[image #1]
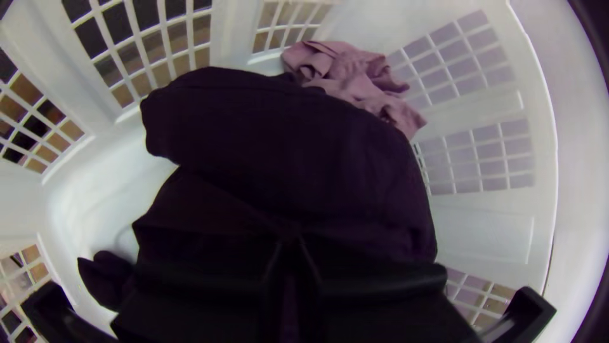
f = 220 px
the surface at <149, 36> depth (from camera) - 11.2 cm
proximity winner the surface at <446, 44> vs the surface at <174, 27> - the surface at <174, 27>
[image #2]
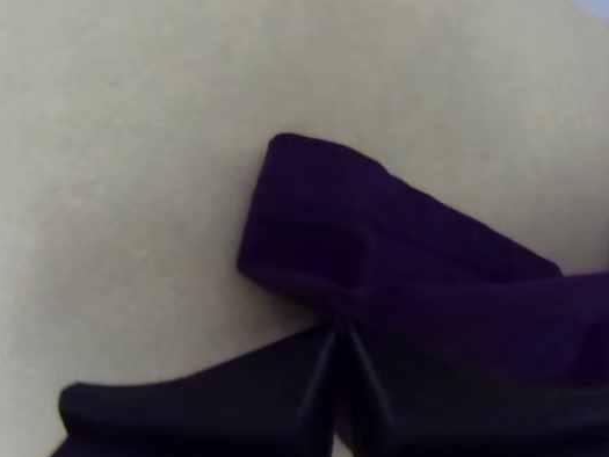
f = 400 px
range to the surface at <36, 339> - 9.7 cm
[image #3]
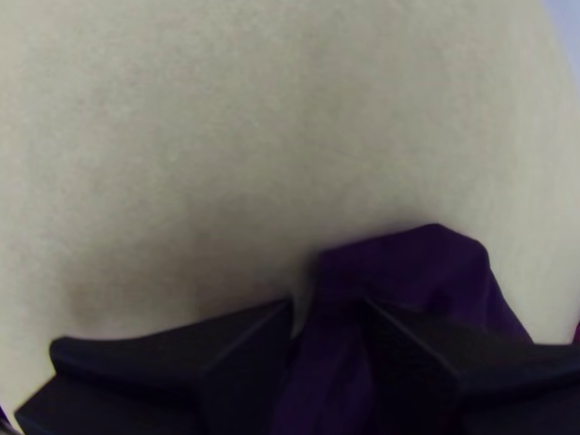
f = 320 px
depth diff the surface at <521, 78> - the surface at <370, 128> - 3.7 cm
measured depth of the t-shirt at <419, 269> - 12.9 cm
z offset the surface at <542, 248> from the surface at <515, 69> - 6.0 cm
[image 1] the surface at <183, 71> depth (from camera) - 17.6 cm
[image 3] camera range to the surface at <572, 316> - 33.2 cm
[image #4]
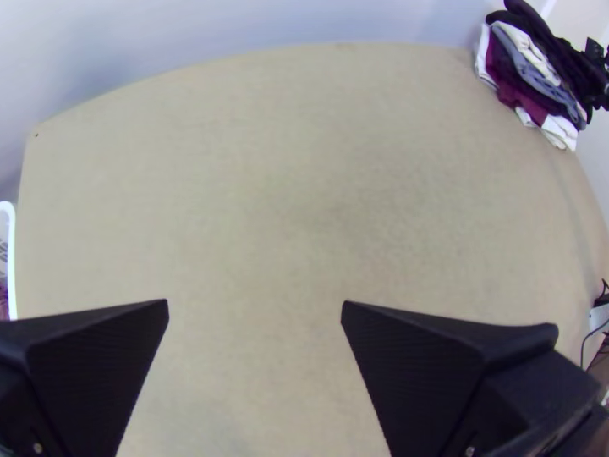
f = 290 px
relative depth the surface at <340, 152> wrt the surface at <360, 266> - 5.1 cm
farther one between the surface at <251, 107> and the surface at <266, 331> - the surface at <251, 107>
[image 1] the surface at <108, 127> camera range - 15.7 cm
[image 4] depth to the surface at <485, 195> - 38.3 cm
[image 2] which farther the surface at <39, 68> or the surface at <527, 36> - the surface at <527, 36>
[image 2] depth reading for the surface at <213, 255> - 12.2 cm
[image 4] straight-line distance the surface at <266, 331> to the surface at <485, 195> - 36.6 cm
